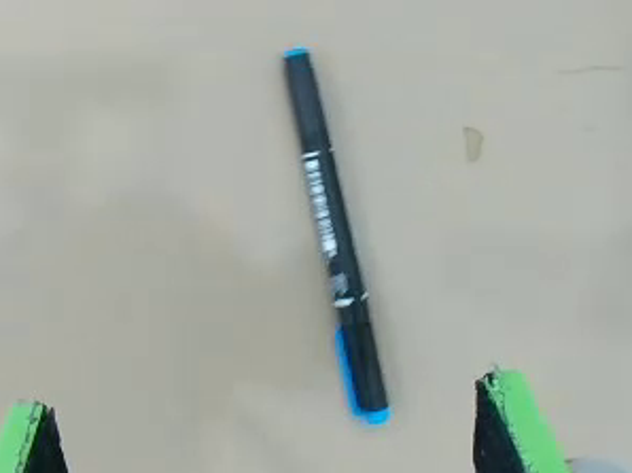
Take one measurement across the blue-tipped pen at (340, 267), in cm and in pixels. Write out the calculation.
Real size ≈ 13.2 cm
Opposite edges: (296, 49), (372, 423)
Size in pixels = √((372 − 296)² + (423 − 49)²) = 382 px
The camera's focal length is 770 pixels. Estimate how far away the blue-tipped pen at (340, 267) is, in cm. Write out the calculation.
Depth = focal length × real size / size in pixels = 770 × 13.2 / 382 = 26.6 cm
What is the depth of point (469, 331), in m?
0.27
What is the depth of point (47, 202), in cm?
26.2
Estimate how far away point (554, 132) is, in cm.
26.4
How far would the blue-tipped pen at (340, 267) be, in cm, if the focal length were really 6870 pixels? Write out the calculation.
Depth = focal length × real size / size in pixels = 6870 × 13.2 / 382 = 237.4 cm
